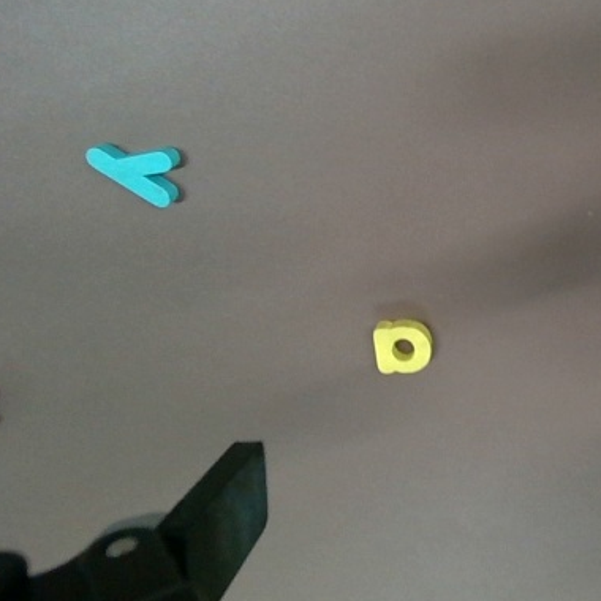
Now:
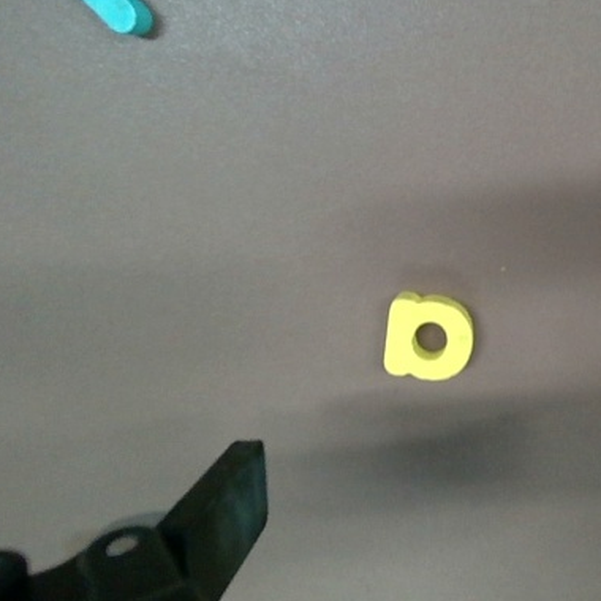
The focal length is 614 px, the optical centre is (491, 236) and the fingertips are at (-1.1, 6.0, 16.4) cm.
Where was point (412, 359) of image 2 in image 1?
[394, 362]
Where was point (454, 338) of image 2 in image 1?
[418, 345]
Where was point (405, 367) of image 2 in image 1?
[392, 367]
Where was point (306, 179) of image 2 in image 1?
[300, 264]
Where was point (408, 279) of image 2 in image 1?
[384, 312]
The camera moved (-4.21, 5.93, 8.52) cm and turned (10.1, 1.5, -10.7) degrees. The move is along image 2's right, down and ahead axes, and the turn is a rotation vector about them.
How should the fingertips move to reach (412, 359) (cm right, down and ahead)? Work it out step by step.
In image 1: (394, 362)
Lens distortion: small
Corrected for the turn = (394, 362) rotated by (-10.1, -1.5, 10.7) degrees = (339, 457)
Parallax in y = 457 - 359 = 98 px
Pixels from centre = 457 - 236 = 221 px
Depth = (focal length × move down - pixels from centre × move ahead) / parallax = (614 × 5.93 - 221 × 8.52) / 98 = (3641.02 - 1882.92) / 98 = 1758.1 / 98 = 17.9 cm
Right of the camera = (x - centre x) × depth / focal length = (412 - 491) × 17.9 / 614 = -2.3 cm
Down from the camera = (y - centre y) × depth / focal length = (359 - 236) × 17.9 / 614 = 3.6 cm
From the fingertips = (right, down, depth) - fingertips = (-2.3, 3.6, 17.9) - (-1.1, 6.0, 16.4) = (-1.2, -2.4, 1.5) cm
Between the fingers? no
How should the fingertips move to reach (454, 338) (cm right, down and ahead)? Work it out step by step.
In image 1: (418, 345)
Lens distortion: small
Corrected for the turn = (418, 345) rotated by (-10.1, -1.5, 10.7) degrees = (367, 443)
Parallax in y = 443 - 338 = 105 px
Pixels from centre = 443 - 236 = 207 px
Depth = (focal length × move down - pixels from centre × move ahead) / parallax = (614 × 5.93 - 207 × 8.52) / 105 = (3641.02 - 1763.64) / 105 = 1877.38 / 105 = 17.9 cm
Right of the camera = (x - centre x) × depth / focal length = (454 - 491) × 17.9 / 614 = -1.1 cm
Down from the camera = (y - centre y) × depth / focal length = (338 - 236) × 17.9 / 614 = 3.0 cm
From the fingertips = (right, down, depth) - fingertips = (-1.1, 3.0, 17.9) - (-1.1, 6.0, 16.4) = (0.0, -3.0, 1.5) cm
Between the fingers? no
